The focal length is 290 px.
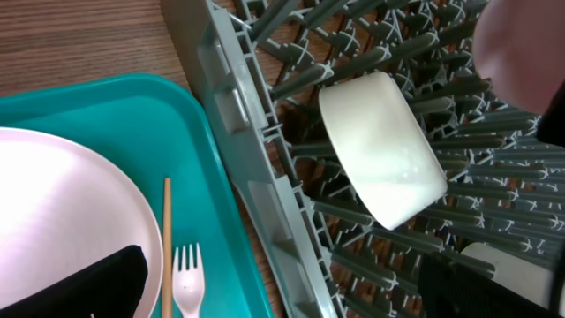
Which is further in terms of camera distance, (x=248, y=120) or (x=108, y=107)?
(x=108, y=107)

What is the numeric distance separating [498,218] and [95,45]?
0.443 m

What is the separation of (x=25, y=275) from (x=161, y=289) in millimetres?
88

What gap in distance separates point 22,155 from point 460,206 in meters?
0.419

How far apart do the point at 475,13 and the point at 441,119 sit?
0.141 m

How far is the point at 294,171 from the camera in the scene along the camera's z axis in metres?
0.258

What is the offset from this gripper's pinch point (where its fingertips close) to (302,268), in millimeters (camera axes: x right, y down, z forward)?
(13, 37, 92)

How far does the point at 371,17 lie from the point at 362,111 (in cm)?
17.6

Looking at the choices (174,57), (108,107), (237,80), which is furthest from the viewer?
(174,57)

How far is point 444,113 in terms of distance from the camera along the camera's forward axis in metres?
0.333

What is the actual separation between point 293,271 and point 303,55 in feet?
0.561

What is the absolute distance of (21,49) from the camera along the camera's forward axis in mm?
197

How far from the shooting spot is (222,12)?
0.150 meters

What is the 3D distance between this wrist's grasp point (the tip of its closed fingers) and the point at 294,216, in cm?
7.1

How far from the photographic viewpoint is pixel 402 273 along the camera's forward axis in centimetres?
30.5

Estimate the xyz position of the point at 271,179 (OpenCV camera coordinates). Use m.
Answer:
(-0.007, 0.011, 0.162)

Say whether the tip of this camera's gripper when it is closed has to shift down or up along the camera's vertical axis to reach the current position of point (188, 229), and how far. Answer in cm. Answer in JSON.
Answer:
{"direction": "down", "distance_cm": 2.4}

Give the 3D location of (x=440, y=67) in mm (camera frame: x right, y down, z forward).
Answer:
(173, -102, 314)

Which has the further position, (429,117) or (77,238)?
(429,117)

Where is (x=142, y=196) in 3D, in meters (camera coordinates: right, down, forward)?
(-0.101, 0.026, 0.206)

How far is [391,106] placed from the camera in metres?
0.170

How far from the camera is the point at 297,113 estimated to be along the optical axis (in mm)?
273

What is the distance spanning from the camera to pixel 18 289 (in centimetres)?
18.9

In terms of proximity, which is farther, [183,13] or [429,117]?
[429,117]

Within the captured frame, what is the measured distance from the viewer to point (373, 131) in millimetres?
168

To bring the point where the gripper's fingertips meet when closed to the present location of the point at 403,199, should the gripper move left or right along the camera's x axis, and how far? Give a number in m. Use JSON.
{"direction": "right", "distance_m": 0.075}

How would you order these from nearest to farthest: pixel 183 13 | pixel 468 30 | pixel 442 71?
pixel 183 13
pixel 468 30
pixel 442 71
